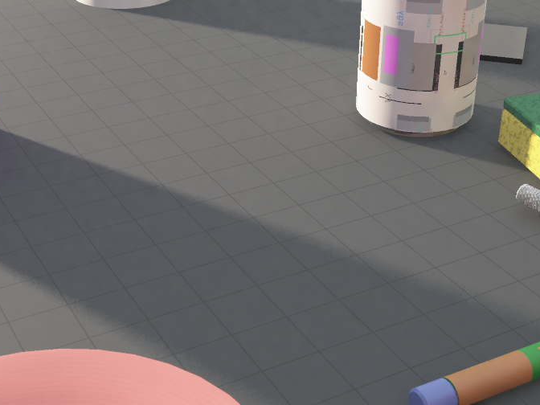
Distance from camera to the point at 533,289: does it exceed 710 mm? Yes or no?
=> no
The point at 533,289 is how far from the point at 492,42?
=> around 296 mm
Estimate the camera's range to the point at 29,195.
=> around 509 mm
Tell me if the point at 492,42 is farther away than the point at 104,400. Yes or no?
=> yes
